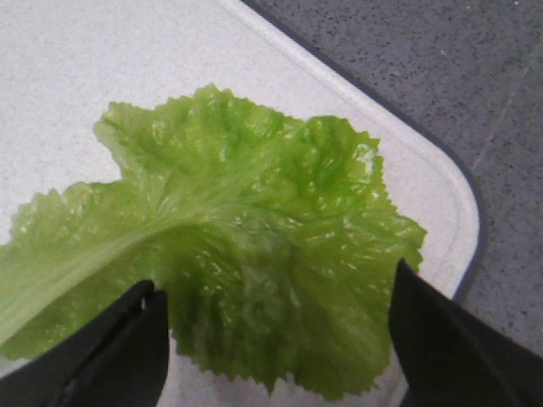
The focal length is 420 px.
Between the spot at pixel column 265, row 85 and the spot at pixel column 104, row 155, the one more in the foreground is the spot at pixel column 104, row 155.
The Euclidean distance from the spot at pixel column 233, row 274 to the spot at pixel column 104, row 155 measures 73 mm.
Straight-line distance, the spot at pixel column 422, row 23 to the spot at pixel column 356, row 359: 193 mm.
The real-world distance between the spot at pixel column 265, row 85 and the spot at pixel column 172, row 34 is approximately 48 mm.
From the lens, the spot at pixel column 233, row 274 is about 142 mm away.
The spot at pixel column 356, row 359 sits 133 mm from the camera.
